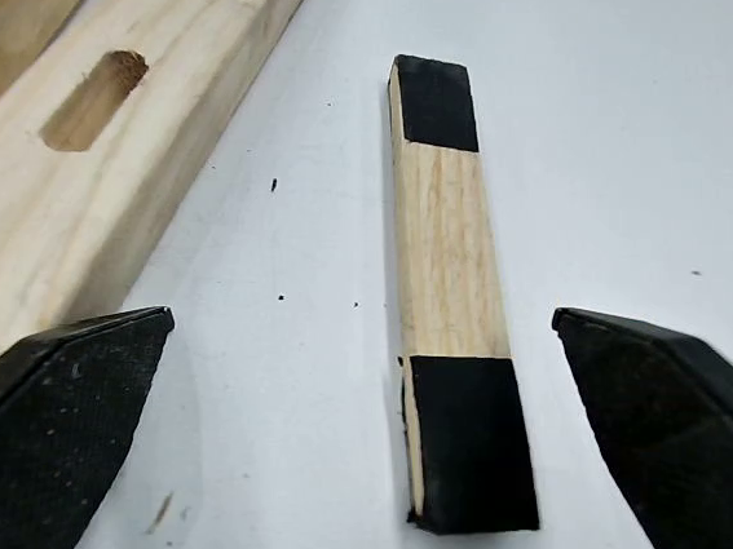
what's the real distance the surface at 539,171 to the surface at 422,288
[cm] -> As the crow flies, the surface at 539,171 to the surface at 422,288 is 8 cm.
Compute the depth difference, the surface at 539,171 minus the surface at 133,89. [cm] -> The depth of the surface at 539,171 exceeds that of the surface at 133,89 by 4 cm.
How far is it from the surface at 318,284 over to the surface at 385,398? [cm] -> Taking depth into account, the surface at 318,284 and the surface at 385,398 are 4 cm apart.
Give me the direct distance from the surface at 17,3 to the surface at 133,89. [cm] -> The segment joining the surface at 17,3 and the surface at 133,89 has a length of 6 cm.
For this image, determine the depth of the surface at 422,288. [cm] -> The z-distance from the camera to the surface at 422,288 is 11 cm.
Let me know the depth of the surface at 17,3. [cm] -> The estimated depth of the surface at 17,3 from the camera is 13 cm.
